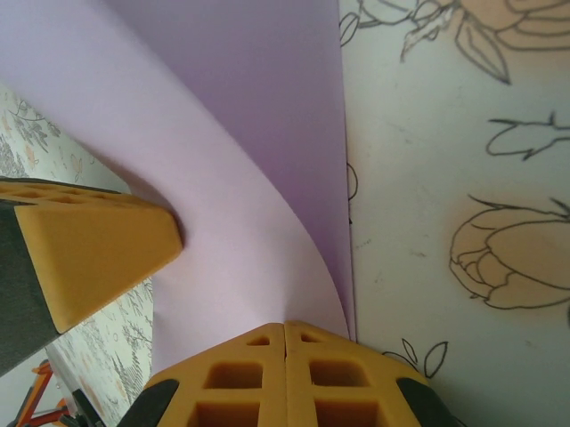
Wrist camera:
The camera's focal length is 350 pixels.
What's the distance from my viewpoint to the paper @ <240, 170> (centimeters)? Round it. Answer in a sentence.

In this image, the depth of the paper @ <240, 170> is roughly 8 centimeters.

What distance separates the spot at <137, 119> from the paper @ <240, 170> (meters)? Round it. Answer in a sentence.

The distance separating the spot at <137, 119> and the paper @ <240, 170> is roughly 0.05 meters.

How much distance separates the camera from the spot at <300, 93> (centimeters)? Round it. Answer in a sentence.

In camera coordinates, the spot at <300, 93> has a depth of 6 centimeters.

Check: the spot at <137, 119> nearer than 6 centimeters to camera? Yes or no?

No.

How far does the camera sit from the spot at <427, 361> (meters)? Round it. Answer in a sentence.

The camera sees the spot at <427, 361> at a depth of 0.07 meters.

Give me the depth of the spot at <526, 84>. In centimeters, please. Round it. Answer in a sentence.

The spot at <526, 84> sits 4 centimeters from the camera.

